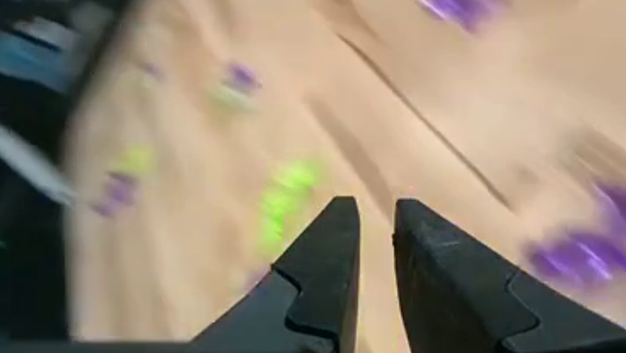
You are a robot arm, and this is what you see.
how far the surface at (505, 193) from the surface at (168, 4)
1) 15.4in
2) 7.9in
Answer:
1) 15.4in
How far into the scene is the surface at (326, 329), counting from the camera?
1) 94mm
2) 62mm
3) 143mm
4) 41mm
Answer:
2) 62mm
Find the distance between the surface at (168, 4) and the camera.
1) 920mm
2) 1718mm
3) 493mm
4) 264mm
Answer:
3) 493mm
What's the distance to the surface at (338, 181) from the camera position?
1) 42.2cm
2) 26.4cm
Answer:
2) 26.4cm
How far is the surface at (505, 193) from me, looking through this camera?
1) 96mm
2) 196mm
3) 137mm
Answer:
2) 196mm
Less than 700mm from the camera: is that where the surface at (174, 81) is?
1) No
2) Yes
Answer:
2) Yes
